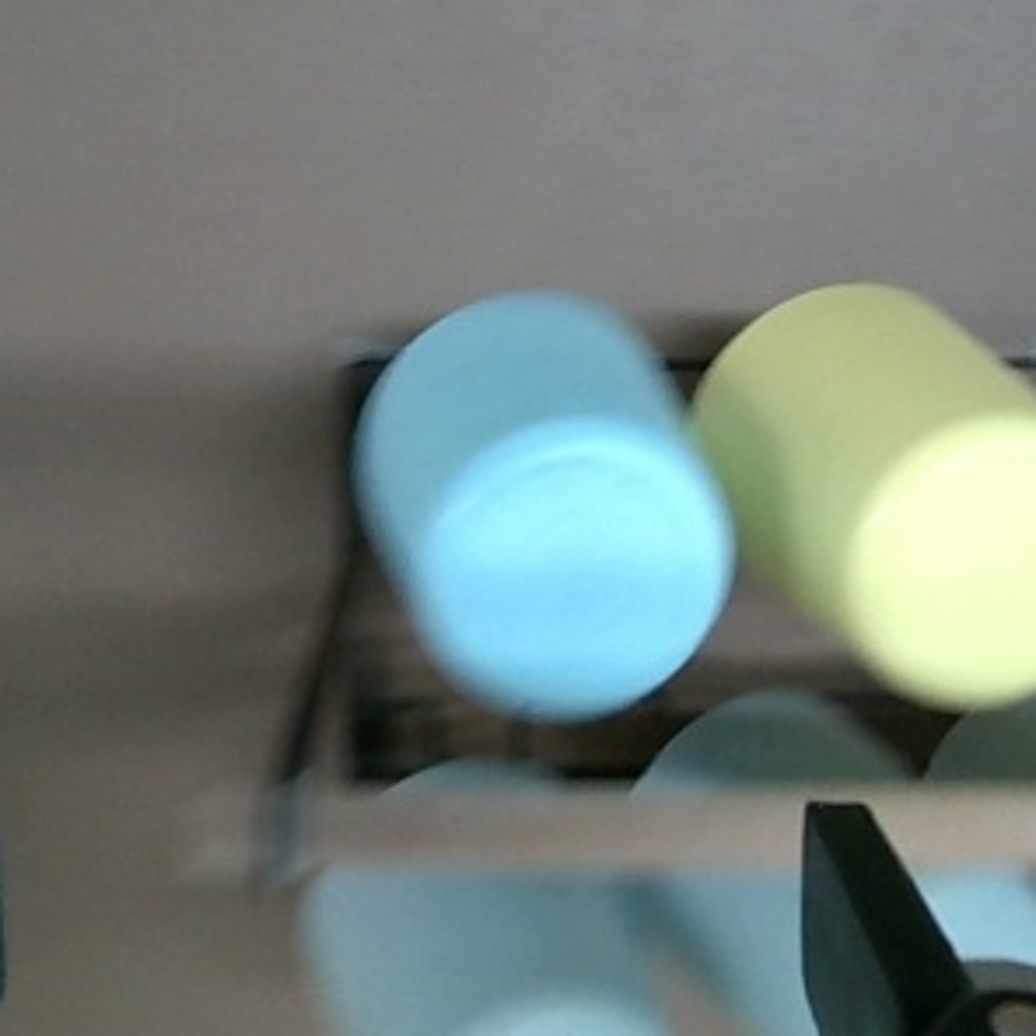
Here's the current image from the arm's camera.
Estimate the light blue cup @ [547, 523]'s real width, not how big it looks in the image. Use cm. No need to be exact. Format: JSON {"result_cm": 6}
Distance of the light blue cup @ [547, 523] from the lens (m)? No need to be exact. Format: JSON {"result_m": 0.24}
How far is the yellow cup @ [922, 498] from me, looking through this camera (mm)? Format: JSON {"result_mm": 239}
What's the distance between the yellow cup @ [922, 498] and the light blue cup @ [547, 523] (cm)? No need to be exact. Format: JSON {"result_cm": 7}
